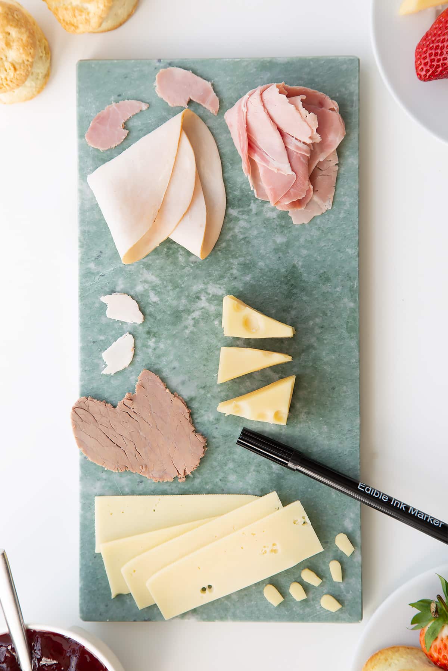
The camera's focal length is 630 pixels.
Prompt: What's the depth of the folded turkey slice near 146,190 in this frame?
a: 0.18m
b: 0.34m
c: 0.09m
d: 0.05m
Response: b

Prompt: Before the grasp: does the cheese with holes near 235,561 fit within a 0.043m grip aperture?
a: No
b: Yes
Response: b

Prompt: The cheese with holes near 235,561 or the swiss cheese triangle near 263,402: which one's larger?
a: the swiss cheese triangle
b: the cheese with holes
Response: b

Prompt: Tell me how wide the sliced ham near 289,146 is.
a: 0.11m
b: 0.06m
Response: b

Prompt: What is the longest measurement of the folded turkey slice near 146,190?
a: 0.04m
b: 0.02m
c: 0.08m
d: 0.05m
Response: c

